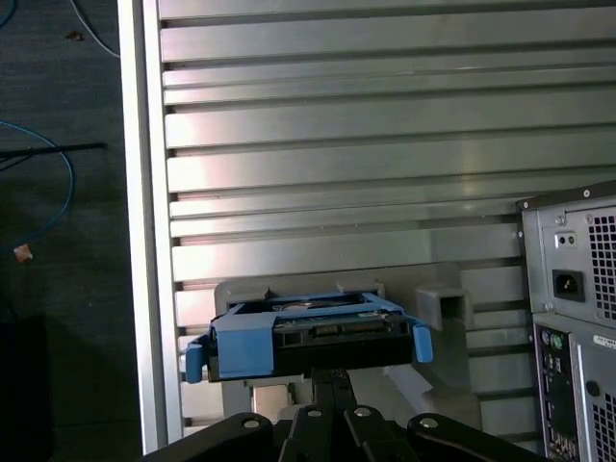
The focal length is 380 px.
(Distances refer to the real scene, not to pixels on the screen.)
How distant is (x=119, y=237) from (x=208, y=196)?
91.2cm

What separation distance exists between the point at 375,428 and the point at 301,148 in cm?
27.5

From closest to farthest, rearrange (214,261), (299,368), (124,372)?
1. (299,368)
2. (214,261)
3. (124,372)

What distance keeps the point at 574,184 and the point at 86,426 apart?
130.8 centimetres

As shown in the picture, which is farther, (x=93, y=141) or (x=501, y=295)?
(x=93, y=141)

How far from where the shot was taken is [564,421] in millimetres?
299

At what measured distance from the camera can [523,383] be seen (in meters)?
0.340

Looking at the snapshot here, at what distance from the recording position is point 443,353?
0.334m

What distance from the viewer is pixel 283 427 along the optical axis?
112 millimetres

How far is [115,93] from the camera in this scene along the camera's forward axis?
3.766 feet

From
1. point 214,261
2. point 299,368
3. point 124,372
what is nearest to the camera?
point 299,368

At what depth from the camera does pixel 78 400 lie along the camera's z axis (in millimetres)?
1094

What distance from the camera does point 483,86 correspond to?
1.146 feet

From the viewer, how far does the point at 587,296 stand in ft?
0.938

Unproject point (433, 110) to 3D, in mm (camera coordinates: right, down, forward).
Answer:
(115, -115, 347)

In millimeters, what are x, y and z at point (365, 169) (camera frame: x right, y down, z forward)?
(51, -59, 343)

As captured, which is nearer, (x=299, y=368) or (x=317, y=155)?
(x=299, y=368)

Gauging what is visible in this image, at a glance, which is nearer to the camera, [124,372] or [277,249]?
[277,249]

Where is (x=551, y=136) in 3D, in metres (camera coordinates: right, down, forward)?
(0.226, -0.092, 0.350)

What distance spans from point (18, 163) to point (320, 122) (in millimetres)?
1184

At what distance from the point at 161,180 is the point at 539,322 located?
13.74 inches

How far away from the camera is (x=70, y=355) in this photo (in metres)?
1.101

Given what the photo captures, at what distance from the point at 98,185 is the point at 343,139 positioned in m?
1.027
